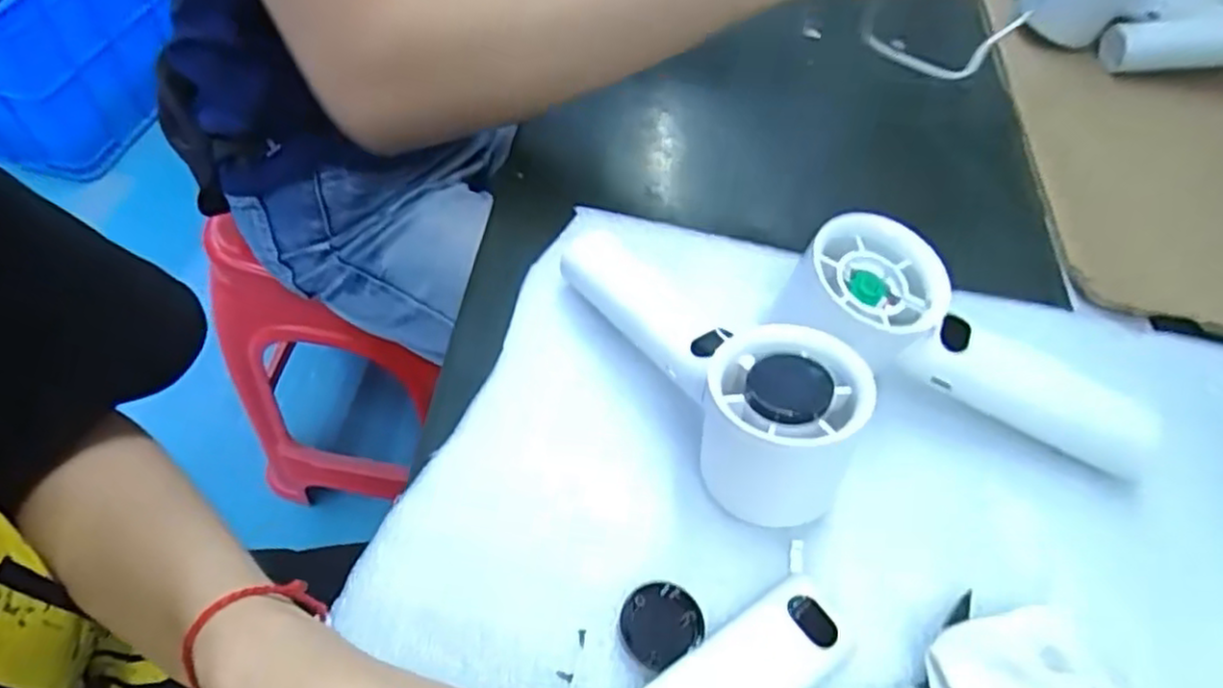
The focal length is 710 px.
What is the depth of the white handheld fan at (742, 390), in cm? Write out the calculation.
Opposite edges: (560, 265), (875, 408)
Actual size ≈ 14.3 cm
Apparent size = sqrt((875 - 560)^2 + (408 - 265)^2) = 346 px
Distance from the camera = focal length * actual size / apparent size = 710 * 14.3 / 346 = 29.3 cm
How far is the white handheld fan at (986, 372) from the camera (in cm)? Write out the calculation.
Opposite edges: (800, 256), (1160, 427)
Actual size ≈ 16.8 cm
Apparent size = sqrt((1160 - 800)^2 + (427 - 256)^2) = 399 px
Distance from the camera = focal length * actual size / apparent size = 710 * 16.8 / 399 = 29.9 cm
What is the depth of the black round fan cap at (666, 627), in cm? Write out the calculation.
Opposite edges: (625, 649), (692, 597)
Actual size ≈ 3.0 cm
Apparent size = sqrt((692 - 625)^2 + (649 - 597)^2) = 85 px
Distance from the camera = focal length * actual size / apparent size = 710 * 3.0 / 85 = 25.1 cm
